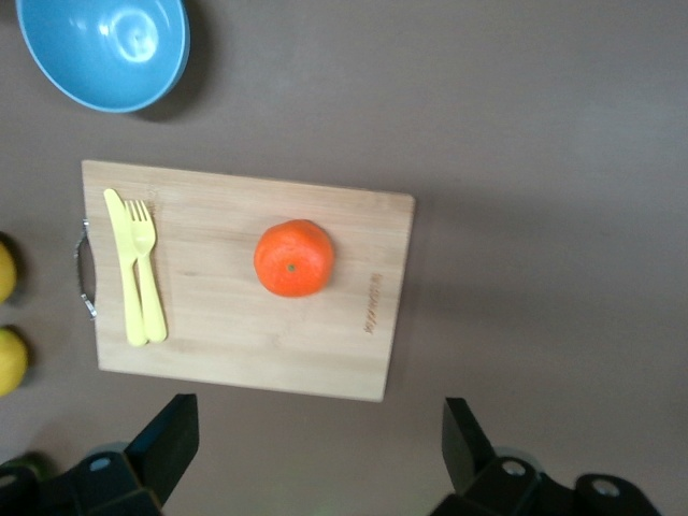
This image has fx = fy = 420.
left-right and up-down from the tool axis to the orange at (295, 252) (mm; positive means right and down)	-37, -53
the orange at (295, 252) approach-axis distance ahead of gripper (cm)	22
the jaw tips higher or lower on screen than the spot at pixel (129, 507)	higher
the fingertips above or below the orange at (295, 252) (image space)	below
